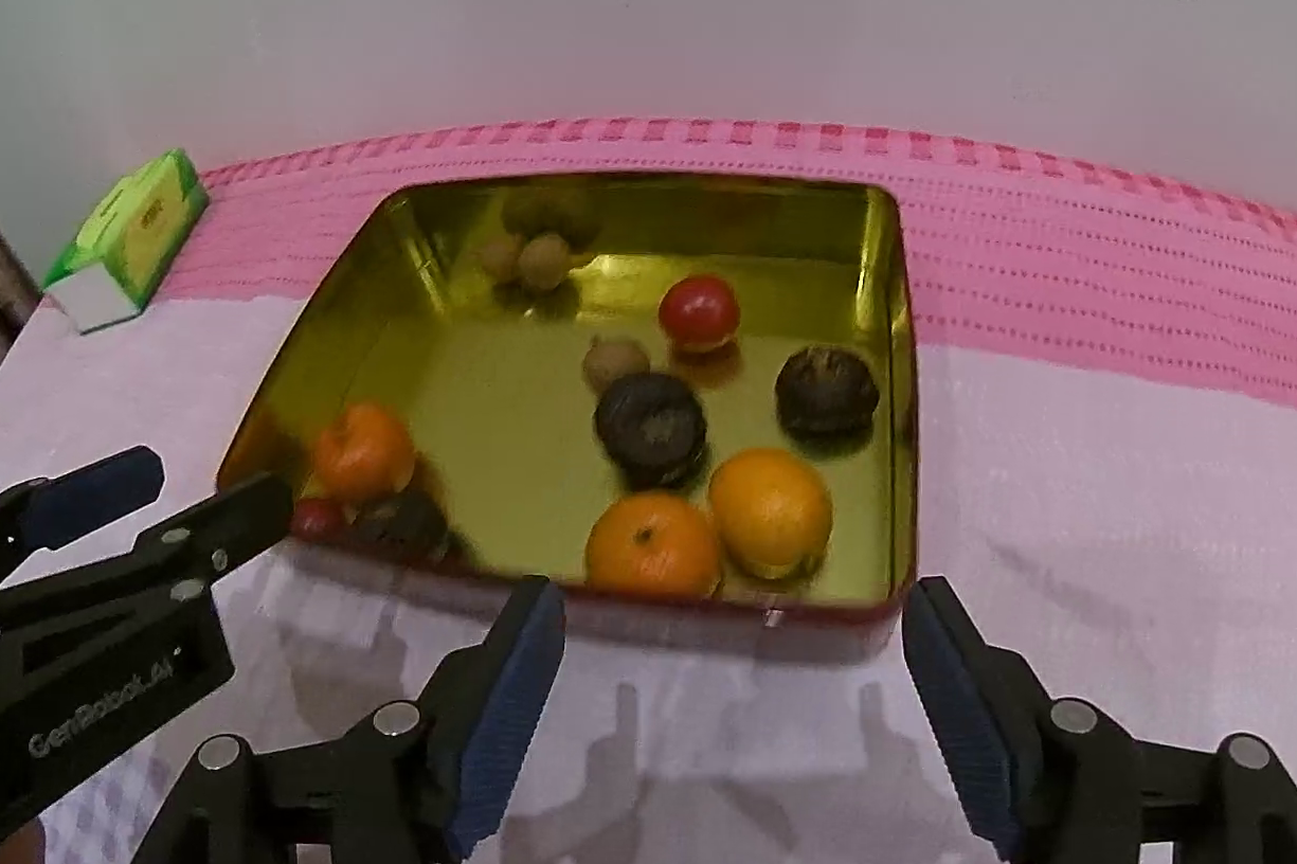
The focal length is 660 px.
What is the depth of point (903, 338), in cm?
21.0
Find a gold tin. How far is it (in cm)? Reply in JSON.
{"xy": [480, 366], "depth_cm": 26.7}
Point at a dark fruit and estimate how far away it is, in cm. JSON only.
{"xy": [650, 424], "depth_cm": 21.6}
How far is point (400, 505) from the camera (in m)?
0.20
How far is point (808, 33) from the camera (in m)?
0.31
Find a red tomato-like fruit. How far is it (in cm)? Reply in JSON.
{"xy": [697, 309], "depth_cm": 24.5}
